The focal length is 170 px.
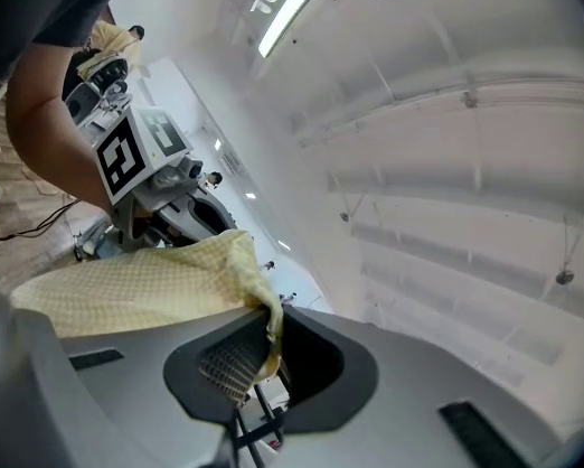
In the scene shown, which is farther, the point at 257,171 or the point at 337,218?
the point at 337,218

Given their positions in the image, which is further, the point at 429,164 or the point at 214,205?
the point at 429,164

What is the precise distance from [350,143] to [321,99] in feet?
2.999

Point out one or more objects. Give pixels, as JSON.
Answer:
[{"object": "cloth", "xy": [146, 281]}]

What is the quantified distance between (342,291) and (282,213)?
3613 mm

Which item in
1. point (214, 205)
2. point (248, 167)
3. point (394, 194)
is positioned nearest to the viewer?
point (214, 205)

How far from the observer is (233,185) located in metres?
7.098

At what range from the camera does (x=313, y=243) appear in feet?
14.718

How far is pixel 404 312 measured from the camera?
4676 millimetres

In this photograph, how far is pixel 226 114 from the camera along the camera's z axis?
2699mm

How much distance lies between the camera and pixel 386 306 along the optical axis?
5.341m

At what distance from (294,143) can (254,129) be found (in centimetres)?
91.5

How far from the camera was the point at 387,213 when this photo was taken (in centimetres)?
323.8

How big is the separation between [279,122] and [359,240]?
3.630m

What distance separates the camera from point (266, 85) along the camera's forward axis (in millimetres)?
2660

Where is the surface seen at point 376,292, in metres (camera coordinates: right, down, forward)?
(2.905, 2.030, 5.421)

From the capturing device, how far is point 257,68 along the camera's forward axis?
2.234 m

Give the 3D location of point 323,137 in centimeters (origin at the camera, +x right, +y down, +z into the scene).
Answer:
(57.3, -166.2, 264.2)
